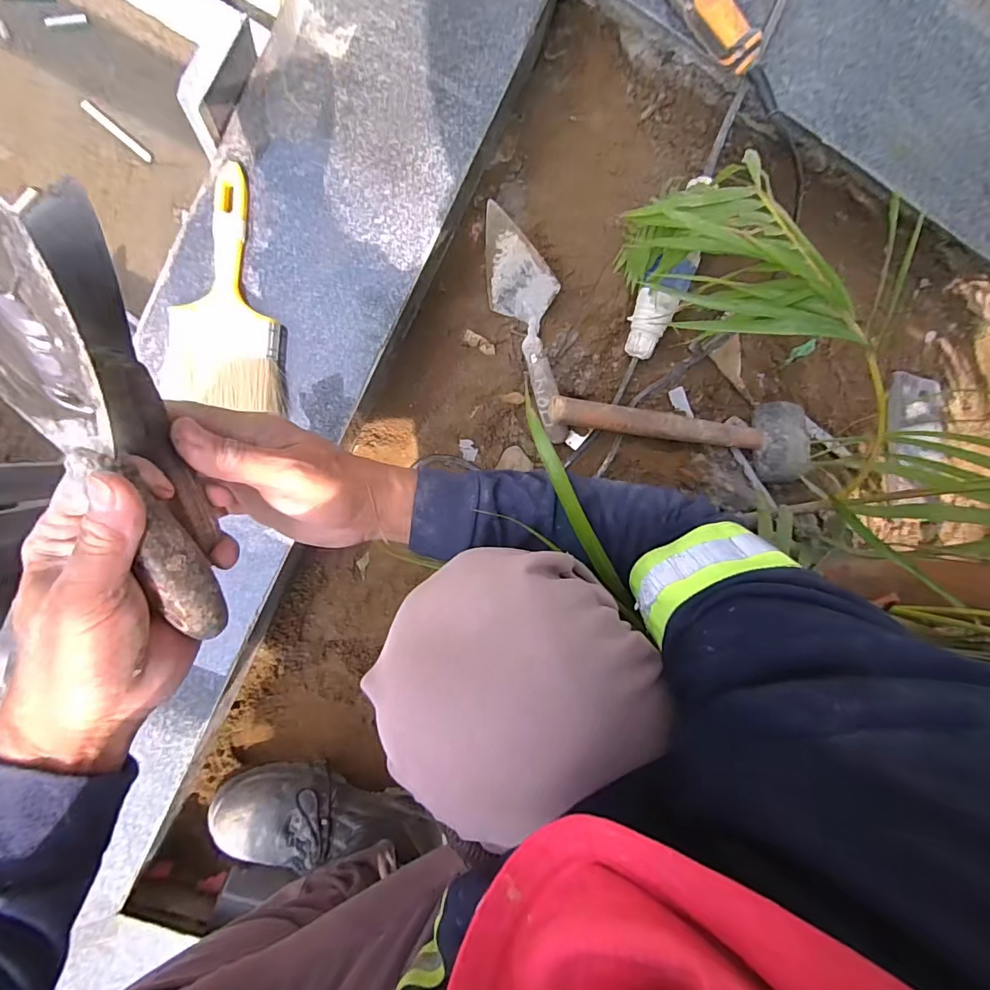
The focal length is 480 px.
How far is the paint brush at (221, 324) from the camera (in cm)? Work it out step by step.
Edges: (226, 161), (225, 409)
Real size across the line of sight ≈ 23.5 cm
Size in the image = sqrt((226 - 225)^2 + (409 - 161)^2) = 248 px
Distance = focal length * real size / size in the image = 480 * 23.5 / 248 = 45.5 cm
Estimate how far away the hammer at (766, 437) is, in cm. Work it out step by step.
Edges: (553, 421), (808, 429)
Real size across the line of sight ≈ 30.9 cm
Size in the image = sqrt((808 - 553)^2 + (429 - 421)^2) = 255 px
Distance = focal length * real size / size in the image = 480 * 30.9 / 255 = 58.2 cm
